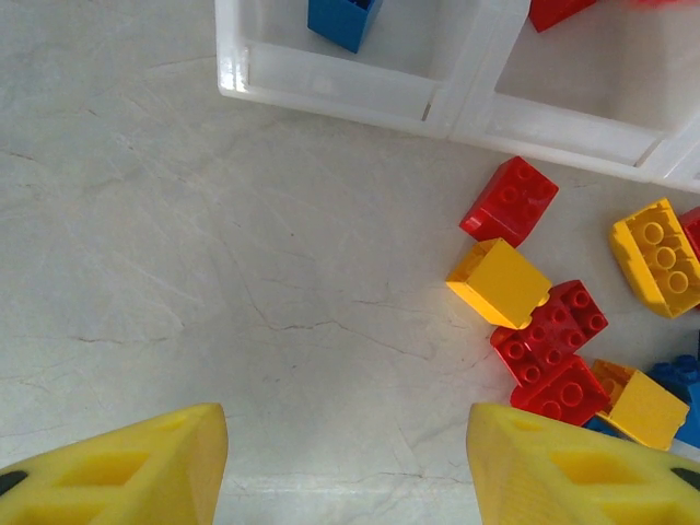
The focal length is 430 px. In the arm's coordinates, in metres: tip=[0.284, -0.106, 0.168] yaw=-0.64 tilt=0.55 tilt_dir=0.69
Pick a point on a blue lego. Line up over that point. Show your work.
Blue lego: at (341, 21)
Where the gripper would land: (306, 347)
Gap right in the picture: about 0.015 m
Gap up in the picture: about 0.171 m
Picture right, in the arm's axes = (cos(yaw), sin(yaw)) = (cos(-0.64), sin(-0.64)) = (0.802, -0.597)
Picture up, in the arm's axes = (-sin(yaw), cos(yaw)) = (0.597, 0.802)
Move = gap right * picture right + gap up * picture up = 0.015 * (0.802, -0.597) + 0.171 * (0.597, 0.802) = (0.114, 0.128) m
Goal = tip + move = (0.284, -0.106) + (0.114, 0.128) = (0.398, 0.022) m
Length of the move = sqrt(0.114^2 + 0.128^2) = 0.171 m
Lined up before moving (within 0.02 m)? 0.171 >= 0.02, so no
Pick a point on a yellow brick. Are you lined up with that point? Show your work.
Yellow brick: at (497, 281)
Where the gripper would land: (306, 347)
Gap right in the picture: about 0.097 m
Gap up in the picture: about 0.036 m
Picture right, in the arm's axes = (cos(yaw), sin(yaw)) = (cos(-0.64), sin(-0.64)) = (0.802, -0.597)
Picture up, in the arm's axes = (-sin(yaw), cos(yaw)) = (0.597, 0.802)
Move = gap right * picture right + gap up * picture up = 0.097 * (0.802, -0.597) + 0.036 * (0.597, 0.802) = (0.099, -0.029) m
Goal = tip + move = (0.284, -0.106) + (0.099, -0.029) = (0.383, -0.135) m
Length of the move = sqrt(0.099^2 + (-0.029)^2) = 0.103 m
Lined up (within 0.02 m)? 0.103 >= 0.02, so no
